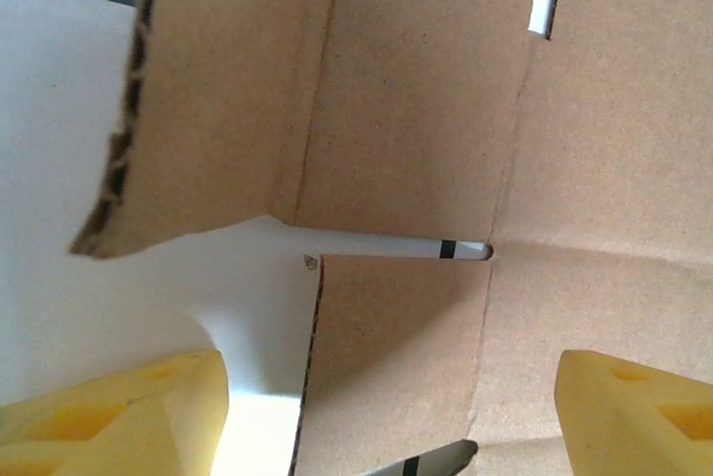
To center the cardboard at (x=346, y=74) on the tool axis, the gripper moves 0.01 meters left and 0.05 meters up.
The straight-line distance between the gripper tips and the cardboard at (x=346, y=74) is 0.06 meters.
